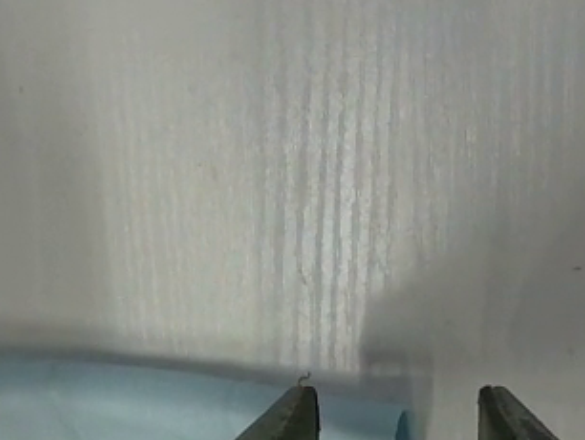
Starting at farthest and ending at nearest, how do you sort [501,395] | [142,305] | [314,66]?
[142,305] → [314,66] → [501,395]

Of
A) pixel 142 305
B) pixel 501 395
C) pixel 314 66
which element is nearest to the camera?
pixel 501 395

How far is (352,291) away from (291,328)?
0.059 feet

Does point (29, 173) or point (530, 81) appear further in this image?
point (29, 173)

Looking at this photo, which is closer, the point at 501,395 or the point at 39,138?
the point at 501,395

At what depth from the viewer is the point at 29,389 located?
0.665 ft

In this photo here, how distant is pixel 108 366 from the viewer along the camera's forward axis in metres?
0.190

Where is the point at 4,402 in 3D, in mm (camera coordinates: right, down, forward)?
(-76, 49, 208)

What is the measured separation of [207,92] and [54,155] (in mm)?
43

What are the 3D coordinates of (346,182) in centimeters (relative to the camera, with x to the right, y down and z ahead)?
(1.1, -0.7, 15.4)

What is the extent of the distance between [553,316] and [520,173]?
0.029 meters

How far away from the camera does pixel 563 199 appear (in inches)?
5.40

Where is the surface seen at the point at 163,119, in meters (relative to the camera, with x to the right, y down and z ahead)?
(-0.027, -0.021, 0.168)

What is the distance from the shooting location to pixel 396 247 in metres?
0.153

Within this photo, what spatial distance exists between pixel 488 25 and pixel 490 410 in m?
0.069

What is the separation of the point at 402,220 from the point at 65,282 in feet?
0.286

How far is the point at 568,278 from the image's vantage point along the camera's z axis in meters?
0.140

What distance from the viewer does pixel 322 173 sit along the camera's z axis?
156 millimetres

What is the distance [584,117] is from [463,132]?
23mm

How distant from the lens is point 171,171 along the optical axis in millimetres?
171

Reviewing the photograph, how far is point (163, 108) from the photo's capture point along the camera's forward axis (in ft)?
0.550

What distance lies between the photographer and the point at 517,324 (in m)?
0.146

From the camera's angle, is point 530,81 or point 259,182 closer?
point 530,81
